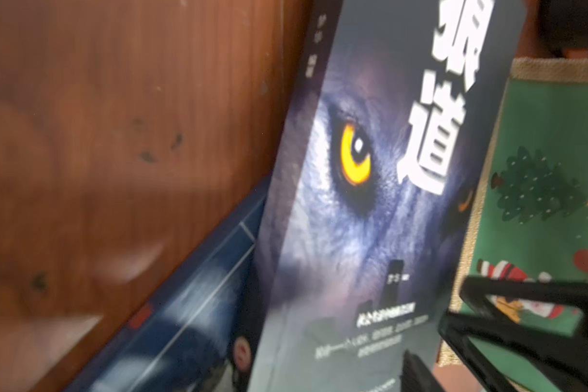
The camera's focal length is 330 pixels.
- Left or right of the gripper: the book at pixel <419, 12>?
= right
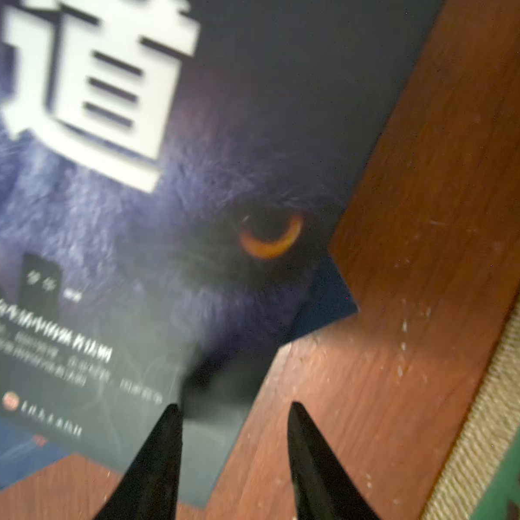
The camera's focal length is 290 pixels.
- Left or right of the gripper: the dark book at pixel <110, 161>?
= left
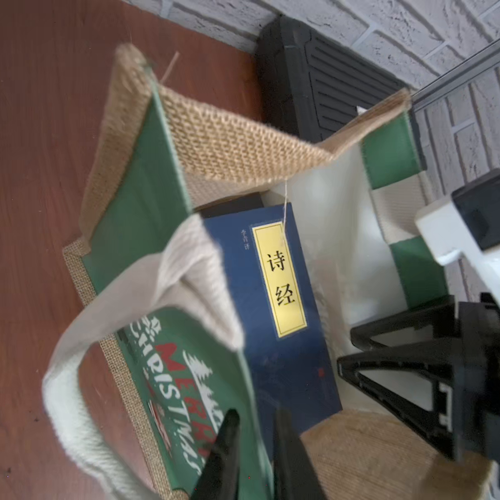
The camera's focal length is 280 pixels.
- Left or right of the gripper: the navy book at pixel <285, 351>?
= right
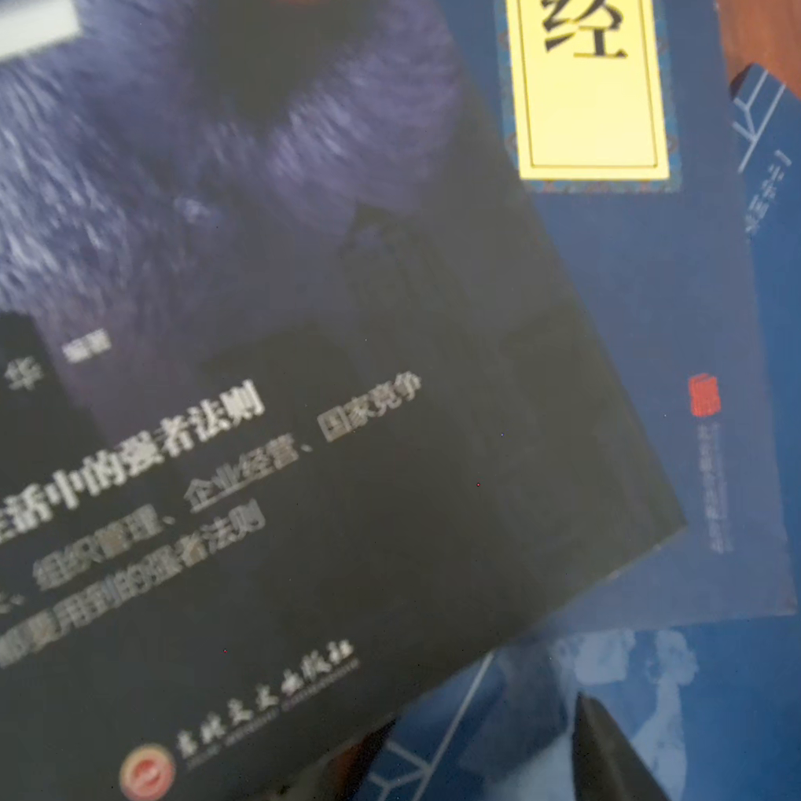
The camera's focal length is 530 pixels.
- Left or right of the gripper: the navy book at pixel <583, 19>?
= right
